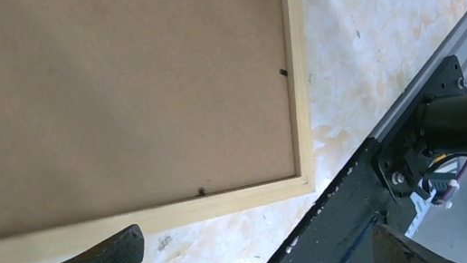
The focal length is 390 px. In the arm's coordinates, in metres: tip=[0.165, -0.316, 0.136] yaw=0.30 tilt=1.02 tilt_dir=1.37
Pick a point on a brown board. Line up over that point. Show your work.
Brown board: at (87, 92)
Where the gripper would land: (142, 213)
Offset right in the image ≈ -0.032 m
Offset up in the image ≈ 0.070 m
Image right, in the arm's axes = (cos(yaw), sin(yaw)) = (cos(0.30), sin(0.30)) = (0.955, 0.296)
Image up, in the arm's axes = (-sin(yaw), cos(yaw)) = (-0.296, 0.955)
Move = offset right × image right + offset up × image up = -0.032 × (0.955, 0.296) + 0.070 × (-0.296, 0.955) = (-0.051, 0.057) m
Target = tip + move = (0.165, -0.316) + (-0.051, 0.057) = (0.114, -0.259) m
Distance to move = √((-0.051)² + 0.057²) = 0.076 m
Already lined up (within 0.02 m)? 0.076 ≥ 0.02, so no
